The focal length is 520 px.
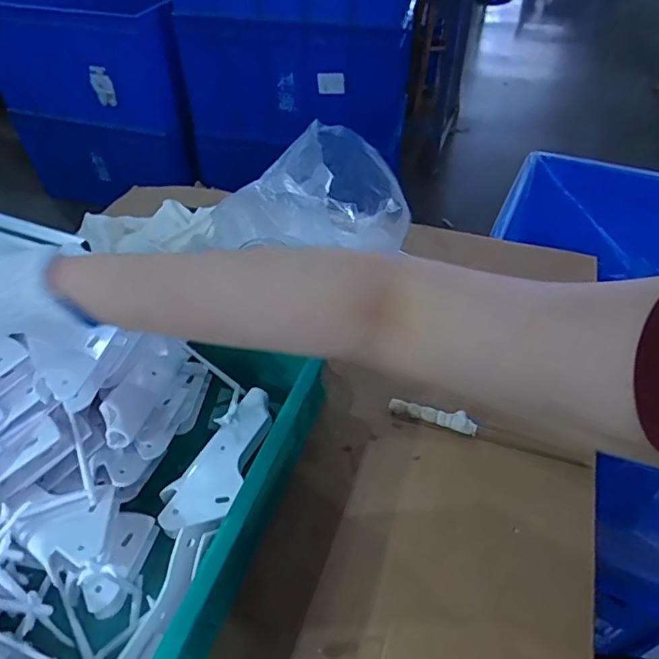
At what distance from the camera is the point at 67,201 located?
215.7 centimetres

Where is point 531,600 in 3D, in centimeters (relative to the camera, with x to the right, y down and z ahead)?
(15.0, 20.0, 38.5)

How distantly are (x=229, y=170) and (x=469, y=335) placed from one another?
1.804 meters

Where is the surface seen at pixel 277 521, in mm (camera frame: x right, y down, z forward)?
(-43, 158, 429)

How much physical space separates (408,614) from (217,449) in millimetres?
202

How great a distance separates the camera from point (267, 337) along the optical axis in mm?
349

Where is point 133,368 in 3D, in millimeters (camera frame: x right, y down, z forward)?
(-168, 33, 446)

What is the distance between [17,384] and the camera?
409mm

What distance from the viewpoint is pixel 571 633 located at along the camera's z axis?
1.193ft

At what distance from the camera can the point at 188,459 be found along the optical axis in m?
0.479

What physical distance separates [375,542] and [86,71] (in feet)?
5.919

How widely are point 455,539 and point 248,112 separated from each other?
5.294 ft

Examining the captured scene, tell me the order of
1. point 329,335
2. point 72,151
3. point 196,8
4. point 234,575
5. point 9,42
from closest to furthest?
point 329,335
point 234,575
point 196,8
point 9,42
point 72,151

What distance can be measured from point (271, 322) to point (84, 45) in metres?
1.704

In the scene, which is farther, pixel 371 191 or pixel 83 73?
pixel 83 73

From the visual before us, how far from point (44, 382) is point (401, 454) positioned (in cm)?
30.4

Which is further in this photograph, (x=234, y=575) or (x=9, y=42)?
(x=9, y=42)

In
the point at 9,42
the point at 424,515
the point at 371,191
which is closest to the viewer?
the point at 424,515

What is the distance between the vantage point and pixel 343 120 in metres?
1.686

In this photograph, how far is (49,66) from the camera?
5.529 ft

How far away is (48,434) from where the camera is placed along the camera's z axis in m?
0.412

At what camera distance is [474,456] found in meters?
0.472

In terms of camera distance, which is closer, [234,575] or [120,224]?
[234,575]
